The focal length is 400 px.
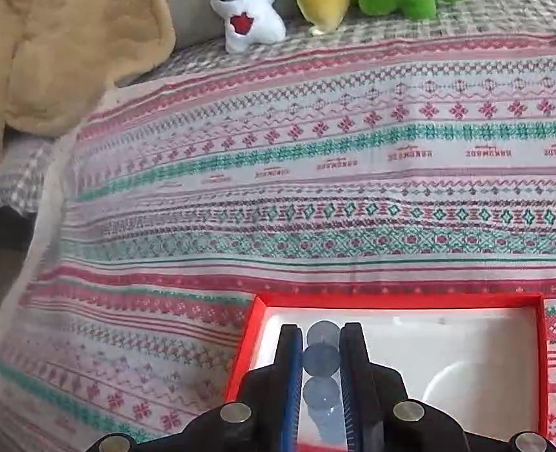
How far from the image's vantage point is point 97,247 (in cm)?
46.7

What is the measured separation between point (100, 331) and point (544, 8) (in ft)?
2.375

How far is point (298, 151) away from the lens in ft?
1.347

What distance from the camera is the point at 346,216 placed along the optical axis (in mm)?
317

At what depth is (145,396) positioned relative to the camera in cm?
29.6

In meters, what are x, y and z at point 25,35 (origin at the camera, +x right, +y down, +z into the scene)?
(-0.681, -0.497, 0.806)

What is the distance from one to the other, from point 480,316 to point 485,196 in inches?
5.08

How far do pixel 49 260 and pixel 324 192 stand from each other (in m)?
0.441

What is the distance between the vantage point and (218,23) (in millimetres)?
687

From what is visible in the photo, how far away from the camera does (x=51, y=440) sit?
310 millimetres

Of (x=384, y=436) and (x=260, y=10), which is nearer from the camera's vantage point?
(x=384, y=436)

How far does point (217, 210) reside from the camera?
1.271 feet

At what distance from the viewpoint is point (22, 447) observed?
322 millimetres

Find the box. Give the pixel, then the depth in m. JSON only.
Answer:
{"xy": [540, 362], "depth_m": 0.167}

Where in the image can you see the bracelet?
(324, 362)

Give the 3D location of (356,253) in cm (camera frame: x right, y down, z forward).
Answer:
(6.0, 2.1, 29.9)

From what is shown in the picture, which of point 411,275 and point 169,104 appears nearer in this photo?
point 411,275

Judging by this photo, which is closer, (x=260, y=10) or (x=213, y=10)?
(x=260, y=10)

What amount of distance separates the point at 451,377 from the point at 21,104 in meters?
1.088
